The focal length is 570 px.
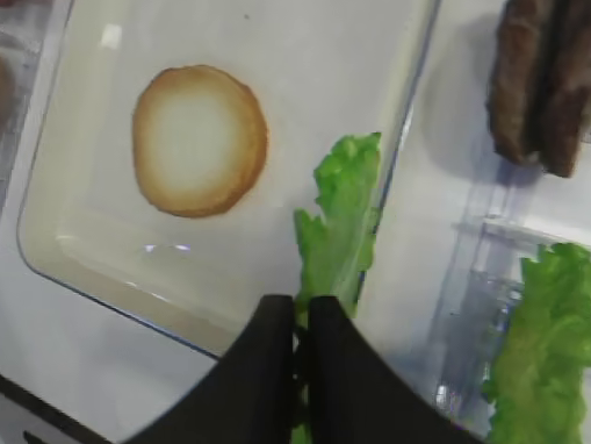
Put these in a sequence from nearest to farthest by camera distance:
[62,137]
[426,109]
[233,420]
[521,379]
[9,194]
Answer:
1. [233,420]
2. [521,379]
3. [426,109]
4. [62,137]
5. [9,194]

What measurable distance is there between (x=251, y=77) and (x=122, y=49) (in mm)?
108

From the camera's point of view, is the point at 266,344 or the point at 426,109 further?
the point at 426,109

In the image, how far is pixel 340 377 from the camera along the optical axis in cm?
8.4

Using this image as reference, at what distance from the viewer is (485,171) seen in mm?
294

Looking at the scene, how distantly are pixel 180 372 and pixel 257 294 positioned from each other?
76 millimetres

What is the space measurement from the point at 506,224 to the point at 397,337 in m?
0.084

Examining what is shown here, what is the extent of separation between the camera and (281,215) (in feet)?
1.117

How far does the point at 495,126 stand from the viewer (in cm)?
21.5

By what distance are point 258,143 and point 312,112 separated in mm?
37

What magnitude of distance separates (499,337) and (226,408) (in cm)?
24.3

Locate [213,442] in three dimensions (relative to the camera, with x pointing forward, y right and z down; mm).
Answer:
(65, -9, 25)

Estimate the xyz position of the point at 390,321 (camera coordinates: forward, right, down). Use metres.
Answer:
(0.313, 0.052, 0.055)

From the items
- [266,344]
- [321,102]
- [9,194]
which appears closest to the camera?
[266,344]

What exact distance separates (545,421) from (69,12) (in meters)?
0.374

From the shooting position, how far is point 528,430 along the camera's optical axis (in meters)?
0.204

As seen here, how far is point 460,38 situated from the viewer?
30.1cm

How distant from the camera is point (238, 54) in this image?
356 millimetres

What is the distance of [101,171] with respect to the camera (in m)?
0.403

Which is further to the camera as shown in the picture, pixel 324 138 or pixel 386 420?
pixel 324 138

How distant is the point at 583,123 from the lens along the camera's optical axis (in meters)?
0.201

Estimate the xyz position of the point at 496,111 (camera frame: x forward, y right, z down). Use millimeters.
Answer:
(210, 75, -41)

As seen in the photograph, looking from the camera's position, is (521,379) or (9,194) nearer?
(521,379)
